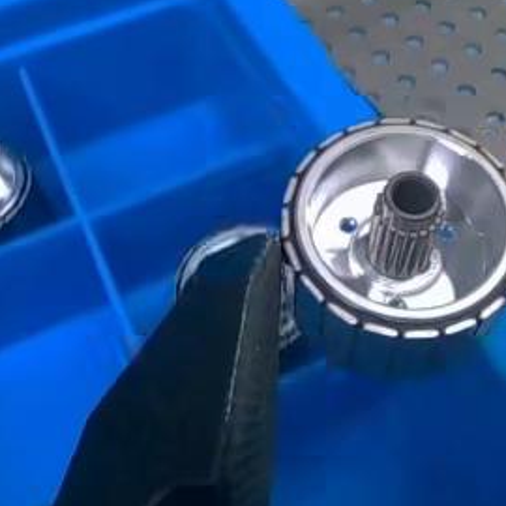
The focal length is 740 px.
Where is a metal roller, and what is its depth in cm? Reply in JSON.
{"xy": [403, 218], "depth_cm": 10.2}
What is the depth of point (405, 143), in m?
0.118
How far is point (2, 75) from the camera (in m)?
0.191
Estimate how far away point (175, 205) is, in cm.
17.3
